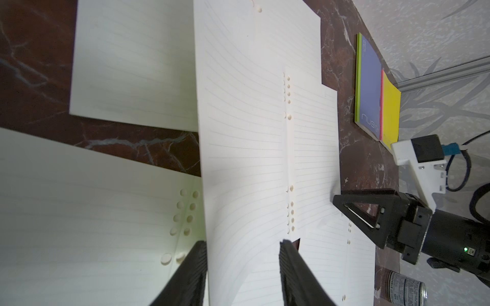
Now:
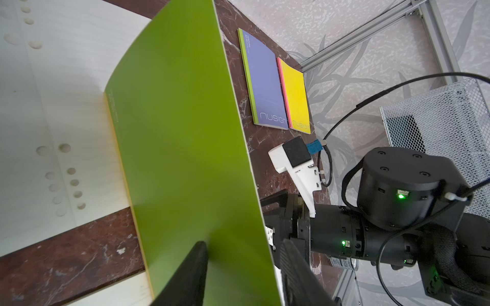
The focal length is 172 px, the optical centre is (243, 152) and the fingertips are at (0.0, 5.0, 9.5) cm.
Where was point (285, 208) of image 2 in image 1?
[399, 196]
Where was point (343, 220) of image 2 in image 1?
[469, 228]
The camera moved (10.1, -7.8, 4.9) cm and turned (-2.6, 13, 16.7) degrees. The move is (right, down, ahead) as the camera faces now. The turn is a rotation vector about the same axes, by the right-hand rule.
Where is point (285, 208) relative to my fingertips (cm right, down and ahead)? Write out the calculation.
Same point in image 1: (399, 196)
Lens distortion: small
Without the rotation = (399, 196) rotated by (2.6, -13, -16.7) degrees = (343, 148)
Shift in y = 148 - 208 = -60 px
Pixels from centre = 148 - 152 = -4 px
Depth = (focal length * move down - pixels from centre * move ahead) / shift = (172 * (-7.8) - (-4) * 4.9) / (-60) = (-1341.6 - (-19.6)) / (-60) = -1322 / (-60) = 22.0 cm
Right of the camera ≈ 5.3 cm
Down from the camera ≈ 6.8 cm
Offset = (right, down, depth) - fingertips = (5.3, 6.8, 22.0) - (0.0, 5.0, 9.5) = (5.3, 1.8, 12.5) cm
Would the fingertips close on that exact spot? no
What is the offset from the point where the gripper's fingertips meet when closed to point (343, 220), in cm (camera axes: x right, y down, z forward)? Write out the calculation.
Same point in image 1: (469, 228)
Lens distortion: small
Without the rotation = (469, 228) rotated by (2.6, -13, -16.7) degrees = (392, 156)
Shift in y = 156 - 220 = -64 px
Pixels from centre = 156 - 152 = 4 px
Depth = (focal length * move down - pixels from centre * move ahead) / shift = (172 * (-7.8) - 4 * 4.9) / (-64) = (-1341.6 - 19.6) / (-64) = -1361.2 / (-64) = 21.3 cm
Right of the camera ≈ 12.5 cm
Down from the camera ≈ 7.9 cm
Offset = (right, down, depth) - fingertips = (12.5, 7.9, 21.3) - (0.0, 5.0, 9.5) = (12.5, 2.9, 11.8) cm
Would the fingertips close on that exact spot? no
